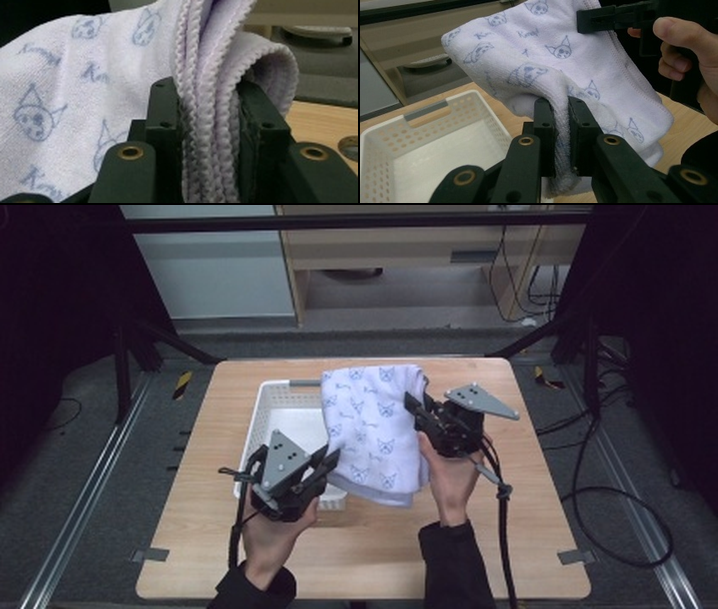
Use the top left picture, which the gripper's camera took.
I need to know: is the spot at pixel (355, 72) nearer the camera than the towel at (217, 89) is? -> no
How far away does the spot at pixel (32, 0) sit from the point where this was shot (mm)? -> 1326 millimeters
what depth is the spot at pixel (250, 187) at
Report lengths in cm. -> 8.1 centimeters
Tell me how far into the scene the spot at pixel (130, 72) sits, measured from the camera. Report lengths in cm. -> 14.1 centimeters
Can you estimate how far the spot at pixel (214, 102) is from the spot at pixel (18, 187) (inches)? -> 2.9 inches
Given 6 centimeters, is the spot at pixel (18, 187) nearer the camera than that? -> no
